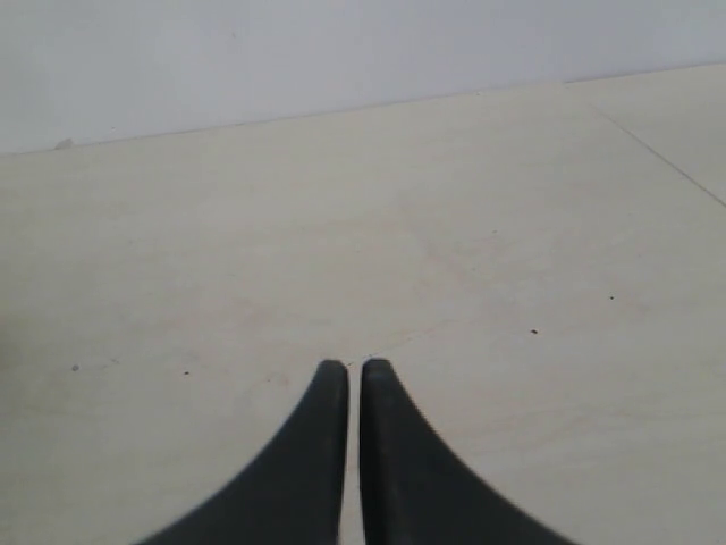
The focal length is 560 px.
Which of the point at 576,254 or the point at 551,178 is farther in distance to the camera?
the point at 551,178

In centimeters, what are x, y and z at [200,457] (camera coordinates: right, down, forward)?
(-8.5, 11.0, 29.8)

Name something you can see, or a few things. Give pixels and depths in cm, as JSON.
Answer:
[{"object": "desk", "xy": [511, 227], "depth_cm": 45.0}]

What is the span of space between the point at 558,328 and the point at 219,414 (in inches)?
8.39

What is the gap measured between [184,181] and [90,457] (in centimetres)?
31.0

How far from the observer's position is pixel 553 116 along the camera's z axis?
0.62 m

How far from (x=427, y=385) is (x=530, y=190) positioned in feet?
0.79

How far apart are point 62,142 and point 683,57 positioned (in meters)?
0.76

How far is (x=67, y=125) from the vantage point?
0.63 m

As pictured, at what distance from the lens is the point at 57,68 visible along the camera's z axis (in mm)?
595

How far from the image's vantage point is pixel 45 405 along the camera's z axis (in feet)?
1.09

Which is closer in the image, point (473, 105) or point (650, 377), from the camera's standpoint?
point (650, 377)

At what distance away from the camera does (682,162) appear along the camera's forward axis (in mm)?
516

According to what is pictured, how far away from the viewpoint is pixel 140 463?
29.7cm

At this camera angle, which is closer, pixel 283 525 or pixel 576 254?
pixel 283 525

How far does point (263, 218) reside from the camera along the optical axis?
0.49 metres

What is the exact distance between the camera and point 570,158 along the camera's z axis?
0.54 m

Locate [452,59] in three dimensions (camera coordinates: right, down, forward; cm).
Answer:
(10.7, -22.3, 66.3)
